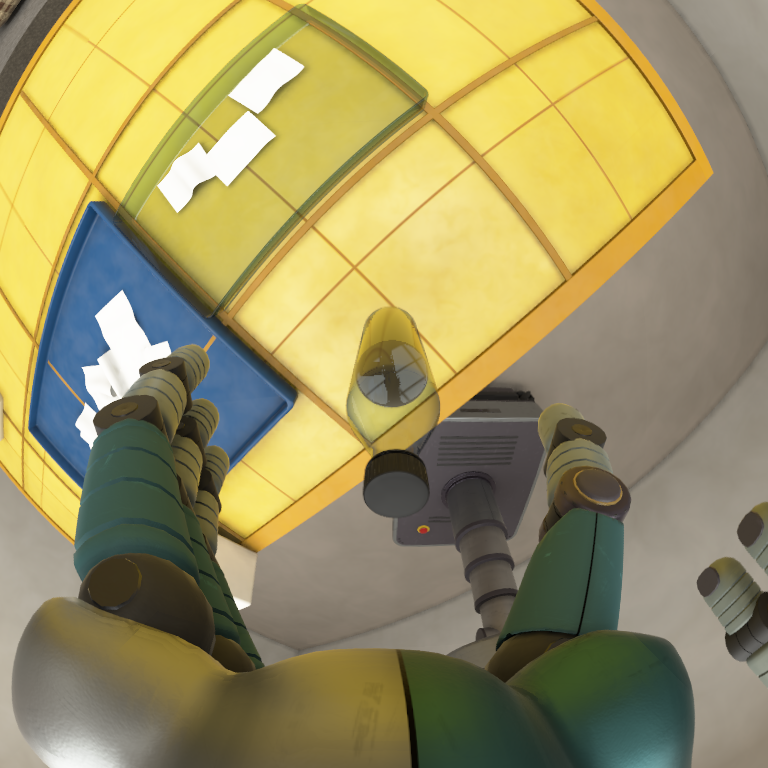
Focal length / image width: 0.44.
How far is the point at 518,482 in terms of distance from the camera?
1.137 metres

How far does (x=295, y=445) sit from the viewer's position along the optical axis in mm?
512

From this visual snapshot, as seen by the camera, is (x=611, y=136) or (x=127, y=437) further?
(x=611, y=136)

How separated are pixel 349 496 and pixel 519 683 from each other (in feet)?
5.157

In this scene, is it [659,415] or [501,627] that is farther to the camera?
[659,415]

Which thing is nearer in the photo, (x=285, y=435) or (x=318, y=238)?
(x=318, y=238)

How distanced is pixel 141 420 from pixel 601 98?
1.969 ft

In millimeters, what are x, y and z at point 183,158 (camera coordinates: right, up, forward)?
(-266, 299, 318)

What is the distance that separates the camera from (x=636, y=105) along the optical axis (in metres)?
0.272

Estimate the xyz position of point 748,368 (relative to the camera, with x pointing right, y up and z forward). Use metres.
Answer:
(2.292, 0.097, 1.206)

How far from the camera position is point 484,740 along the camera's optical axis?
0.76 inches

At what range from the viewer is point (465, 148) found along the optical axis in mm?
328

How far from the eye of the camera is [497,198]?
1.178ft

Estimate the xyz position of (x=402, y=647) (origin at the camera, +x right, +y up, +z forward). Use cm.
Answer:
(13.1, -186.9, 186.9)

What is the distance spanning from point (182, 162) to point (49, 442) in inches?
29.27

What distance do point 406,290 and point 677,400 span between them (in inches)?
70.61

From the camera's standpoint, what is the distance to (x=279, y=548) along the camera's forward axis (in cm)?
172.4

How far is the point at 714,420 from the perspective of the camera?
129.1 centimetres

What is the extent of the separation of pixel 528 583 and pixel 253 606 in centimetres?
282.0

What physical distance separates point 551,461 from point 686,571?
179.8cm

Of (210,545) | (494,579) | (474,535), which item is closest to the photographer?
(210,545)

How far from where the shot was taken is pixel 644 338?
117.8cm

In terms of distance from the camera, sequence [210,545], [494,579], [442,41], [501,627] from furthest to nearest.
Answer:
[494,579]
[501,627]
[442,41]
[210,545]
